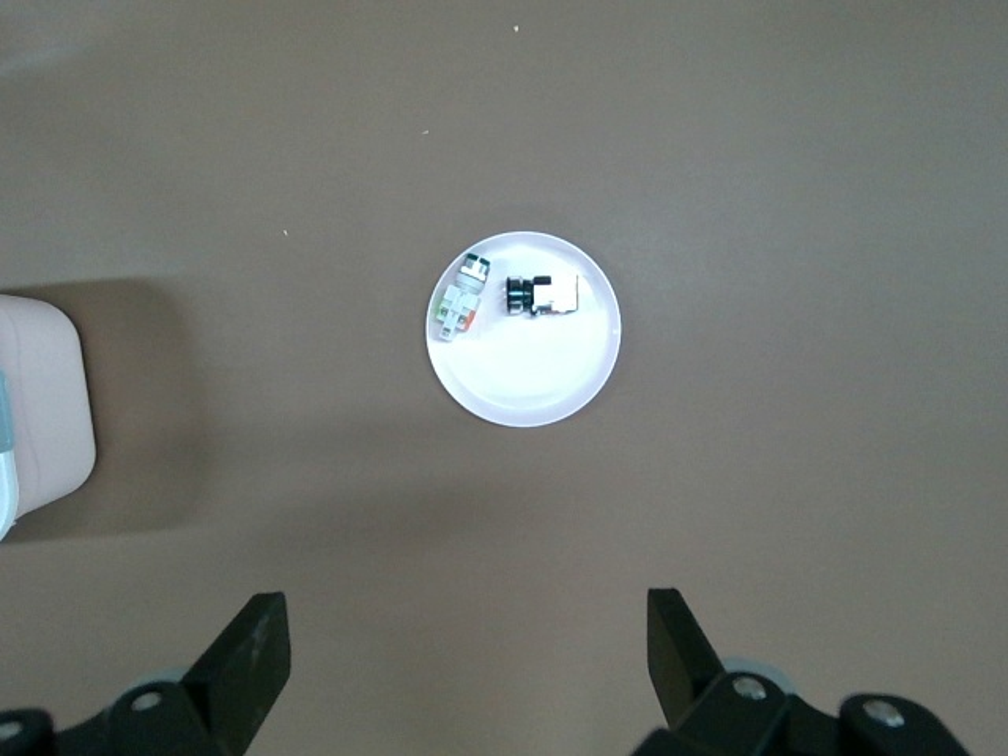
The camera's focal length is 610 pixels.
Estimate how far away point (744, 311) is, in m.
0.584
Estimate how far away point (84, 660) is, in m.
0.635
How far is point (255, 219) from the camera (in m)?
0.592
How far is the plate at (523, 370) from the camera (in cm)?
57.9
